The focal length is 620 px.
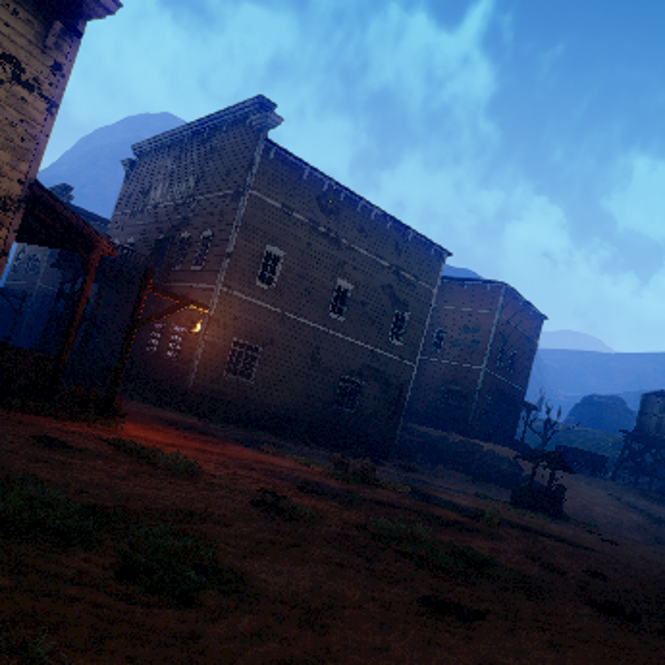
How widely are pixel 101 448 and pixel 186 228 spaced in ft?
63.2

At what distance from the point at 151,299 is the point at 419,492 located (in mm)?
16485

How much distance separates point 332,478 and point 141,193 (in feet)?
76.8

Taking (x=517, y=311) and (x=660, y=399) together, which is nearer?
(x=660, y=399)

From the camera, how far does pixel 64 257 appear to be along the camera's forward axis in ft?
93.3

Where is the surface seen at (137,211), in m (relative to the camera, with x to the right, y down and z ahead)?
(-10.12, -6.27, 32.20)

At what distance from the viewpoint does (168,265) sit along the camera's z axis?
26680 millimetres

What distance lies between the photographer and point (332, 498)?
11.0 m

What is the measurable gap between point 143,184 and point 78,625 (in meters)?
32.2

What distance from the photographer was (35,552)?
4067 millimetres

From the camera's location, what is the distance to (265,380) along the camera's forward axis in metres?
25.4

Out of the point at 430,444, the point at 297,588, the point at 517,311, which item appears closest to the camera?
the point at 297,588

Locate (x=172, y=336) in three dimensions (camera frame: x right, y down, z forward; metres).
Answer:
(-6.63, 0.18, 25.49)

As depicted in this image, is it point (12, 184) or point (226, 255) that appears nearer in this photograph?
point (12, 184)

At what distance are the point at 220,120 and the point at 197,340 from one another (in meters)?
10.3

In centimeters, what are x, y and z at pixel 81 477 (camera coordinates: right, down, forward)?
(-280, 162, 681)

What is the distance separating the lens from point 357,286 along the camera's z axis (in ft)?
92.9

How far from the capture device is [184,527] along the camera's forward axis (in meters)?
5.80

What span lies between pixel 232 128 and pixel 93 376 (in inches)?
472

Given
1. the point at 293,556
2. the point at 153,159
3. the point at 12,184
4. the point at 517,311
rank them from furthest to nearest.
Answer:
the point at 517,311 > the point at 153,159 > the point at 12,184 > the point at 293,556

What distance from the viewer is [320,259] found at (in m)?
26.8

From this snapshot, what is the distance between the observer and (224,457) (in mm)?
12582

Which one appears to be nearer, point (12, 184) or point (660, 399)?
point (12, 184)
